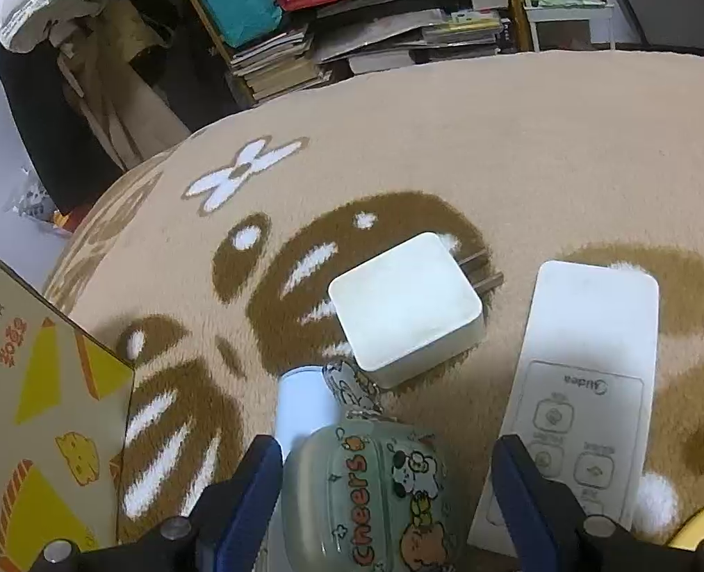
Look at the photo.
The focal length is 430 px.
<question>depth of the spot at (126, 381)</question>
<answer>213 millimetres.</answer>
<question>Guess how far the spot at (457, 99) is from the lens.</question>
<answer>279 millimetres.</answer>
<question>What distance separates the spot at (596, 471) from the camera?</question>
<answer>103 millimetres.</answer>
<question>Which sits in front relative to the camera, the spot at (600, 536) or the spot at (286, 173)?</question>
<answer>The spot at (600, 536).</answer>
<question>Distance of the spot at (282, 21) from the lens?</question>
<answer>832 millimetres.</answer>
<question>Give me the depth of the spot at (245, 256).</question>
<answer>239 millimetres.</answer>
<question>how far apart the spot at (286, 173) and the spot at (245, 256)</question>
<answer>76 millimetres.</answer>
